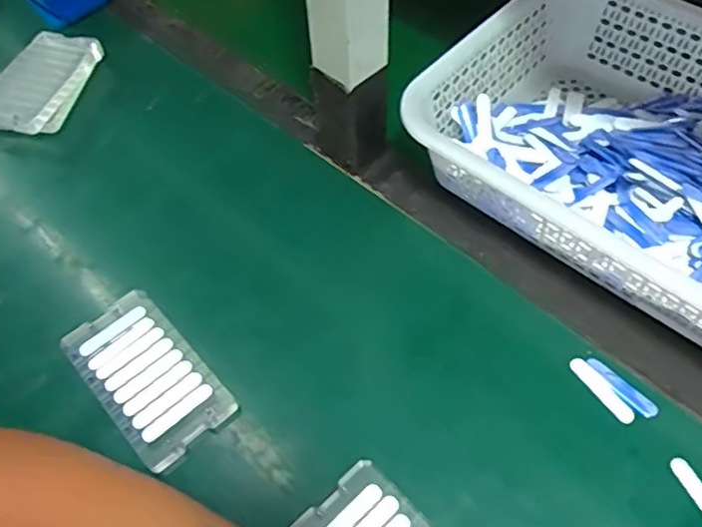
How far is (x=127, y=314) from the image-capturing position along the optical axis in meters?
0.461

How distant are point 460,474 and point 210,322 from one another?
0.209m

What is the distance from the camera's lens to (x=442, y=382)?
1.446 feet

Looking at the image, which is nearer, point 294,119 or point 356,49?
point 356,49

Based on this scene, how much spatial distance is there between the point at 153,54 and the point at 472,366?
450 mm

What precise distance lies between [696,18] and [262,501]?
1.666 feet

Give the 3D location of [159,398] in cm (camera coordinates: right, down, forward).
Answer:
(-12.6, 8.9, 42.6)

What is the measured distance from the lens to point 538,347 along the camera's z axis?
1.461 feet

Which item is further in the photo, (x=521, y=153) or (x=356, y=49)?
(x=521, y=153)

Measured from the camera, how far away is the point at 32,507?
11.00 inches

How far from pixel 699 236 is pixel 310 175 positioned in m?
0.300

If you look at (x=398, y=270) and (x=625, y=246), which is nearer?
(x=625, y=246)

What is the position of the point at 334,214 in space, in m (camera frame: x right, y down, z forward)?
(-0.013, -0.040, 0.520)

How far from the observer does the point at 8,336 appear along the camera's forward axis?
0.472m

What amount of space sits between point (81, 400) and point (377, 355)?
20.2cm

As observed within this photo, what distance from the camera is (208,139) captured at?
57.5 cm

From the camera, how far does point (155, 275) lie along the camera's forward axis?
516mm

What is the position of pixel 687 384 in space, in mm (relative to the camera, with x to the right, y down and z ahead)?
(225, 81, 424)

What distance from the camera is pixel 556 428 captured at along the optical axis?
1.349 ft

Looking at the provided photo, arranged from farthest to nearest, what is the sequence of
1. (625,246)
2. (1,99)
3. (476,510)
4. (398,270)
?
(1,99), (398,270), (625,246), (476,510)

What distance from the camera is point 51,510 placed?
27.8 centimetres

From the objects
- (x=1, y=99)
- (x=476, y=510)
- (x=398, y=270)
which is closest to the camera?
(x=476, y=510)

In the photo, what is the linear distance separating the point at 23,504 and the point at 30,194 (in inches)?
14.69
